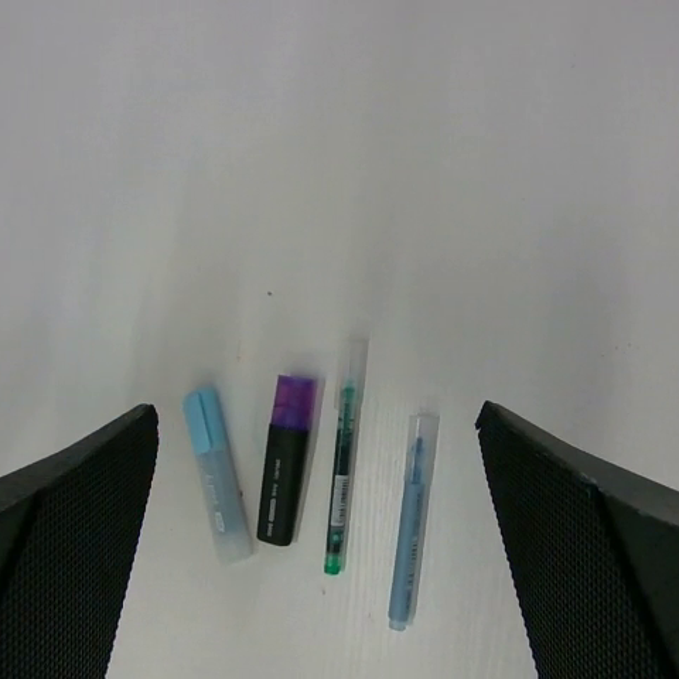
Question: Camera distance of the stubby black marker at pixel 296,392 (m)?
Answer: approx. 0.347 m

Question: Set the gripper width for the stubby black marker at pixel 296,392: how wide is it (m)?
Answer: approx. 0.025 m

Question: What size is the stubby black marker at pixel 296,392 along its longest edge (m)?
Answer: approx. 0.104 m

